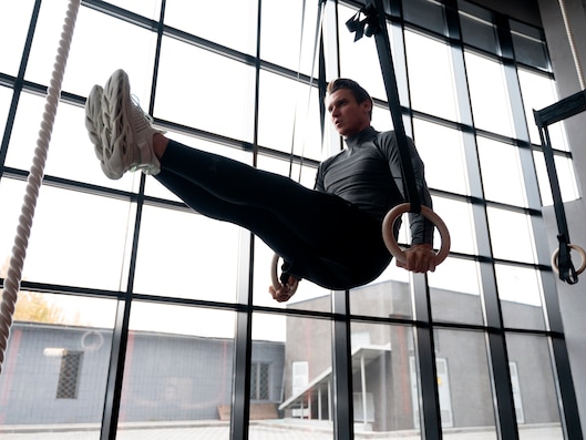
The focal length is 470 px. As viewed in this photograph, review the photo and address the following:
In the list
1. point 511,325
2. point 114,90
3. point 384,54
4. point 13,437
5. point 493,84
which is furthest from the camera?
point 493,84

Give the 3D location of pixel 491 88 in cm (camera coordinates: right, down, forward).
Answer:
(223, -149, 540)

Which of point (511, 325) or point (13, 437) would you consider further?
point (511, 325)

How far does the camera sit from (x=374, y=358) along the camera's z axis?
3.71 meters

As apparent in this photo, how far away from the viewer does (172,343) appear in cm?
288

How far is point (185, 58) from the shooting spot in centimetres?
344

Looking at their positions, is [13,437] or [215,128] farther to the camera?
[215,128]

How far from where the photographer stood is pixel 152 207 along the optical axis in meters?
3.02

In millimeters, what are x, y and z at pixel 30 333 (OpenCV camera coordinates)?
(-1442, 621, 2522)

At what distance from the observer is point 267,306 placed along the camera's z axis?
10.7ft

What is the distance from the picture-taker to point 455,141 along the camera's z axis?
491cm

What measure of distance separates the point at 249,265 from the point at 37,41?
1.97 m

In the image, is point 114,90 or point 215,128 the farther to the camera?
point 215,128

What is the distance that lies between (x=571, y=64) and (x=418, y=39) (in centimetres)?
169

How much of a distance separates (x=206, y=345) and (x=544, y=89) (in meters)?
5.00

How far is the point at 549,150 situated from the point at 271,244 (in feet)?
8.33

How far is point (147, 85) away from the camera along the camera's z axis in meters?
3.15

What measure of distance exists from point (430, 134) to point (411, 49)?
97cm

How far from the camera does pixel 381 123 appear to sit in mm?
4488

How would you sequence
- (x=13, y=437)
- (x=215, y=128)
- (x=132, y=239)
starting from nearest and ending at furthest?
(x=13, y=437), (x=132, y=239), (x=215, y=128)

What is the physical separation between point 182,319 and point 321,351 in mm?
1111

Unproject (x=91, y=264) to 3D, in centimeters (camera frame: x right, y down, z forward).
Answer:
(-120, 26, 274)

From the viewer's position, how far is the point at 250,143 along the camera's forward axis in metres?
3.50
